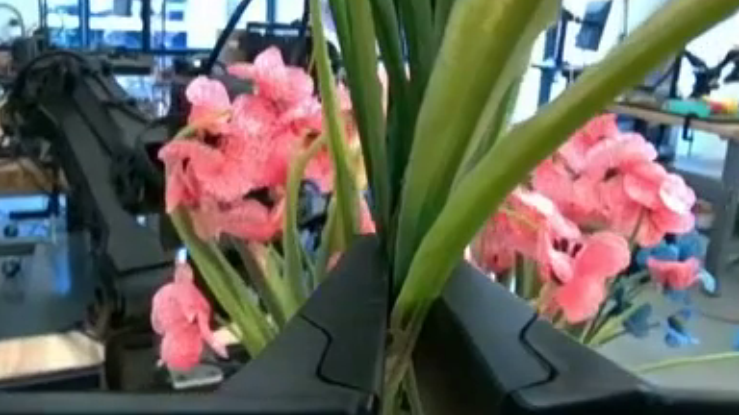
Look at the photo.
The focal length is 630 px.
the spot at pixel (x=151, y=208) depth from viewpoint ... 56.3 cm
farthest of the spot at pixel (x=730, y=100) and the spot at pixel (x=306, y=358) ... The spot at pixel (x=730, y=100)
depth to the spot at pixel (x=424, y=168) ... 8.9 cm
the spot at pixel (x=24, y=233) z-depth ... 281.7 cm
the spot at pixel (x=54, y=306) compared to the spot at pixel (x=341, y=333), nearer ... The spot at pixel (x=341, y=333)
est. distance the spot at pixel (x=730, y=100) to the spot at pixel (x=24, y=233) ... 360.1 cm
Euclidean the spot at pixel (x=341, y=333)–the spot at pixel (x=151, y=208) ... 53.0 cm
